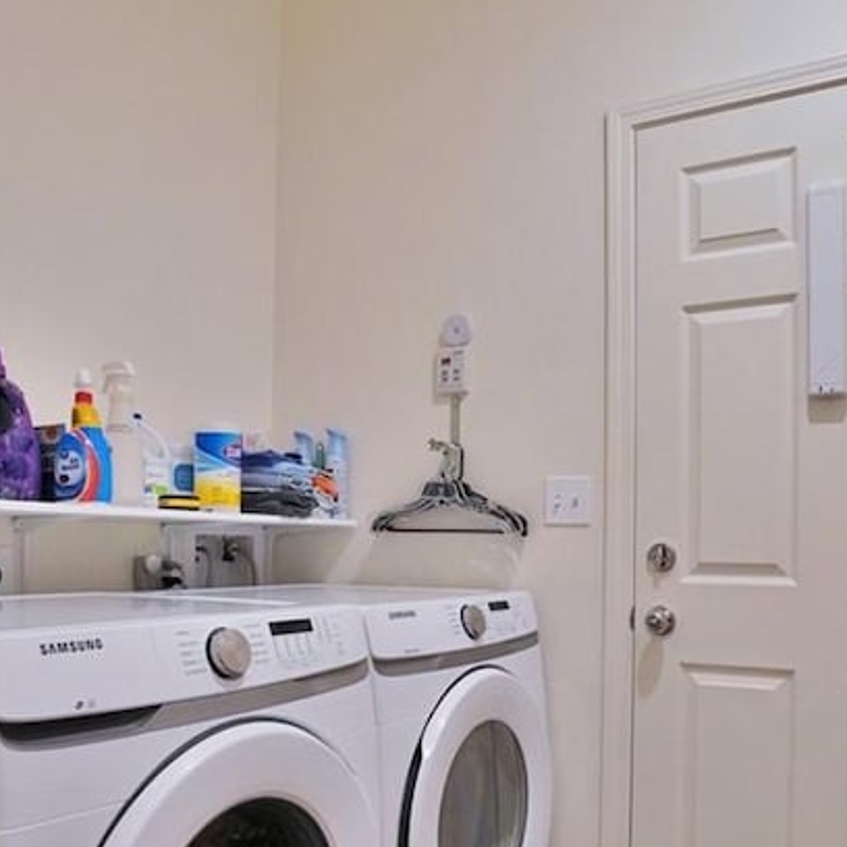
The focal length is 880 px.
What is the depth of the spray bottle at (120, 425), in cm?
180.0
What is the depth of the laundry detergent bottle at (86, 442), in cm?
162.4
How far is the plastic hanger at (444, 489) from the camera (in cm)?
212.1
